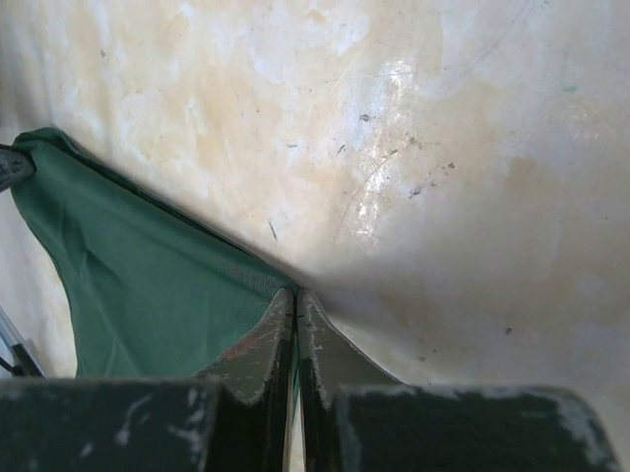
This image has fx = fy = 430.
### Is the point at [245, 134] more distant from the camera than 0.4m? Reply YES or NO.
NO

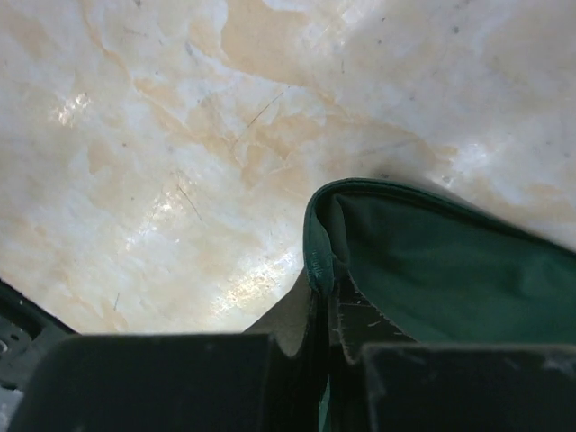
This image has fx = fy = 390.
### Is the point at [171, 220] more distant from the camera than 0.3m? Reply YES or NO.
NO

